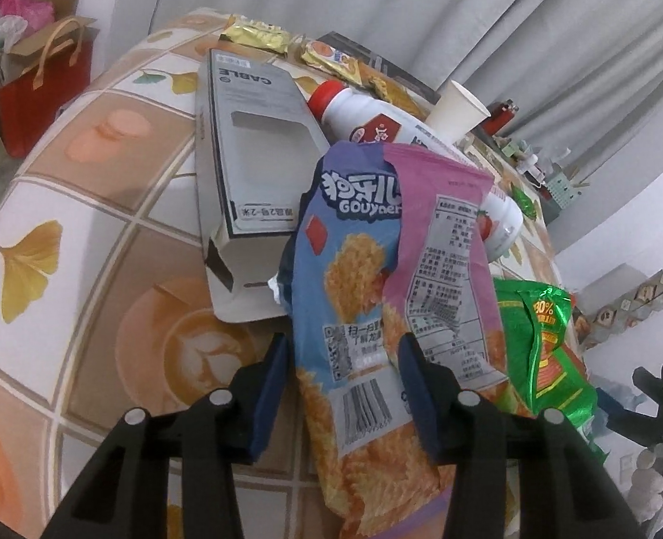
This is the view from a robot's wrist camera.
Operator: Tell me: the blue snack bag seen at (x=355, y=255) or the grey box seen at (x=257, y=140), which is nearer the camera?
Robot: the blue snack bag
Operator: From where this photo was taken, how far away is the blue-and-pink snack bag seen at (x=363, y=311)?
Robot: The camera is 12.9 cm from the blue-and-pink snack bag seen at (x=363, y=311).
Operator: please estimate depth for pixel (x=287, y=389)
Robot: Approximately 12.4 cm.
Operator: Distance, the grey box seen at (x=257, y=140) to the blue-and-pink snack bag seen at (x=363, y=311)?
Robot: My estimate is 11.4 cm.
